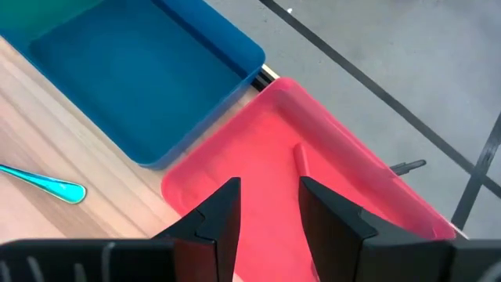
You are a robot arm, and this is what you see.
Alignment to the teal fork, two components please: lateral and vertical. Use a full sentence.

Aiming the tool tip at the teal fork without moving forward requires 20.2 cm left and 8.3 cm down.

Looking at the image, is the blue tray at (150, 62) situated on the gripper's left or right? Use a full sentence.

Relative to my fingers, the blue tray at (150, 62) is on my left.

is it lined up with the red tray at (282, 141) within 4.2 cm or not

No.

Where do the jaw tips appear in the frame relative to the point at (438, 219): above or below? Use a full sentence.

The jaw tips appear above the point at (438, 219) in the frame.

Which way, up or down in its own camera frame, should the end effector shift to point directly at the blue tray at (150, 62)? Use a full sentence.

Seen from the hand camera, aiming at the blue tray at (150, 62) calls for a shift up.

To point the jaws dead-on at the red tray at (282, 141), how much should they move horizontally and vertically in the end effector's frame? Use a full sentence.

The alignment correction needed for the red tray at (282, 141) in the gripper's frame is 3.2 cm right and 5.7 cm down.

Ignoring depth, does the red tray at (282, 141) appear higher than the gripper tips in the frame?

Yes.

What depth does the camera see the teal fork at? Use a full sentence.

The range from the camera to the teal fork is 26.2 cm.

